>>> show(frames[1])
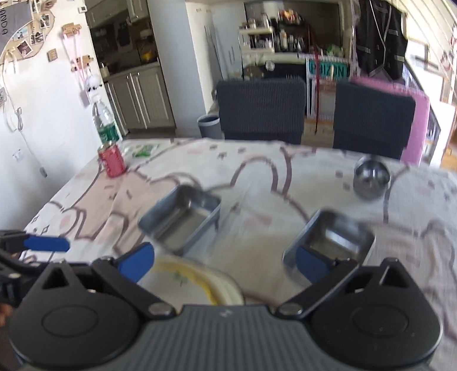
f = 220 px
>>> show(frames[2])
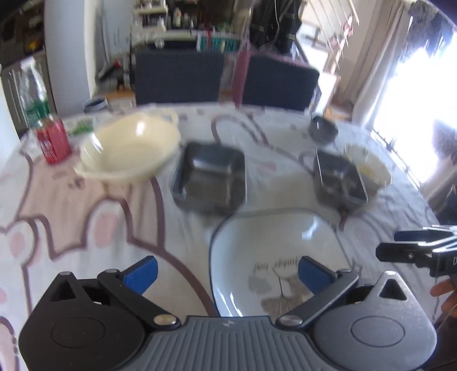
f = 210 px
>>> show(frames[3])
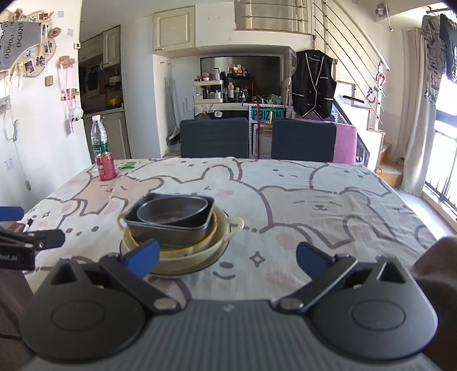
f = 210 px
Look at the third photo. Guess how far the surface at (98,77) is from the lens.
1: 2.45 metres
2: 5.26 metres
1: 2.45 metres
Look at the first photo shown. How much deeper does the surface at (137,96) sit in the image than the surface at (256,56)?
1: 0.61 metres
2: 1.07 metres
1: 0.61 metres
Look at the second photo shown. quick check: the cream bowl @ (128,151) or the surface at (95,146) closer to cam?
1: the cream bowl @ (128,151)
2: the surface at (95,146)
2: the surface at (95,146)
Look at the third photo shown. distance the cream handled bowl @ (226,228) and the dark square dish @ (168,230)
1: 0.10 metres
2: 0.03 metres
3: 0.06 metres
1: 0.10 metres
